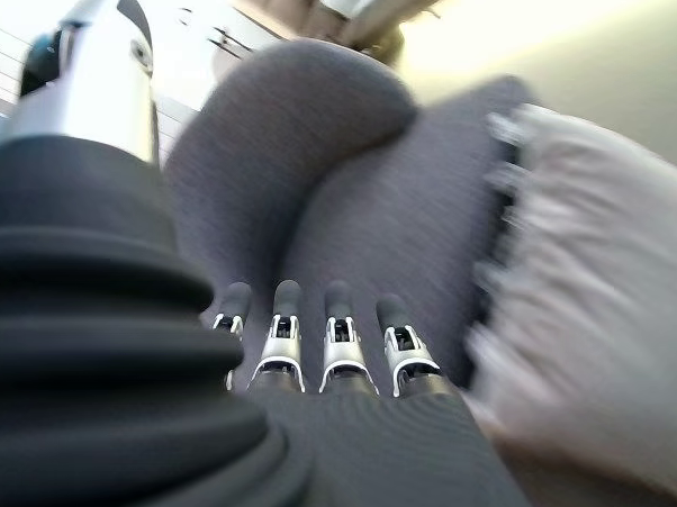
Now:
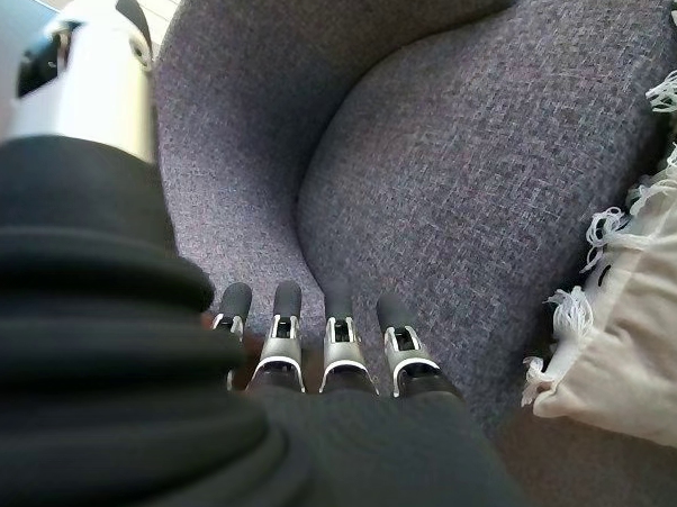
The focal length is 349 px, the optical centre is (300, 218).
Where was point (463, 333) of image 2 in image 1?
hidden
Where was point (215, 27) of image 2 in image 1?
[197, 157]
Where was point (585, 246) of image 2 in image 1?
[480, 291]
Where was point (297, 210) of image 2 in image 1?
[273, 298]
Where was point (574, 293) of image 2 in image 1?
[479, 328]
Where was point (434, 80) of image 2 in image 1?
[364, 182]
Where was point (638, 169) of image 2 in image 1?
[501, 231]
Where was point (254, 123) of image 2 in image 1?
[231, 226]
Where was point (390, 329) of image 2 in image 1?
on the gripper
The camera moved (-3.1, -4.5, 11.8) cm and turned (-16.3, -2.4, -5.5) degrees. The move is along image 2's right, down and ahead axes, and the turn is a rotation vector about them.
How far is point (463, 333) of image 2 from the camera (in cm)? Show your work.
Same point in image 1: hidden, so can't triangulate
Depth by eye: about 37.9 cm
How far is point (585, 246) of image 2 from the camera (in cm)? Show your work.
Same point in image 1: (480, 291)
Lens distortion: too large to triangulate
Depth by eye: about 37.2 cm
